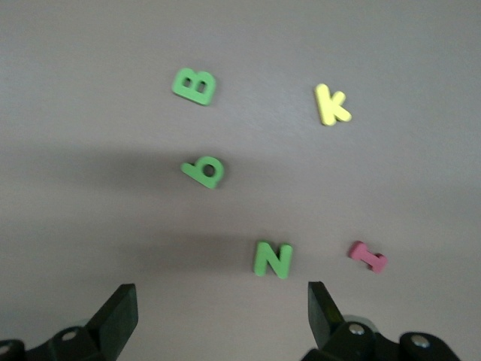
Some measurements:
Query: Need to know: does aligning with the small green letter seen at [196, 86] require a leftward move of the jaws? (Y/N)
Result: Y
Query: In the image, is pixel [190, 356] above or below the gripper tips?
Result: below
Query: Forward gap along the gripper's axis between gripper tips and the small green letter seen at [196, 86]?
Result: 0.082m
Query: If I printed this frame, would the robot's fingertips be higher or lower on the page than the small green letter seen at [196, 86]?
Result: lower
